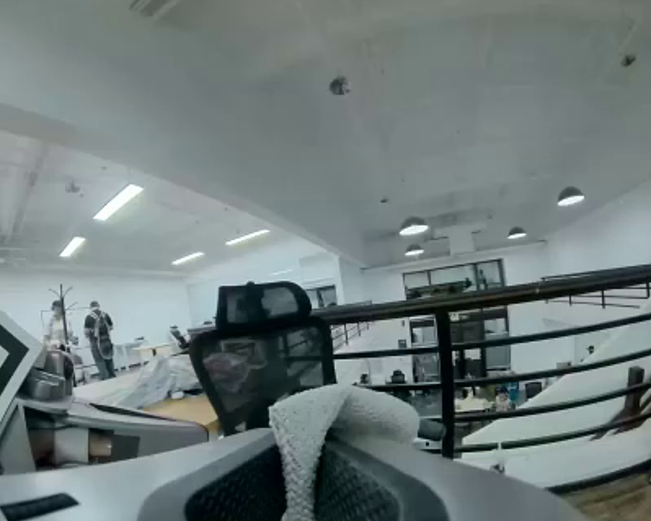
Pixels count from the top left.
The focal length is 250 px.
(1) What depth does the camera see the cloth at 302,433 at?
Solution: Roughly 7.3 centimeters
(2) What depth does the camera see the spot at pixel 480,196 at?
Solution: Roughly 482.1 centimeters
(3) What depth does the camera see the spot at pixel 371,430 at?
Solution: Roughly 9.1 centimeters
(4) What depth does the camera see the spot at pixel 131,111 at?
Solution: Roughly 128.0 centimeters
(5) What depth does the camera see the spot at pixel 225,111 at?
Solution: Roughly 206.4 centimeters
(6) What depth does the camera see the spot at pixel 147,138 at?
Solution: Roughly 141.7 centimeters
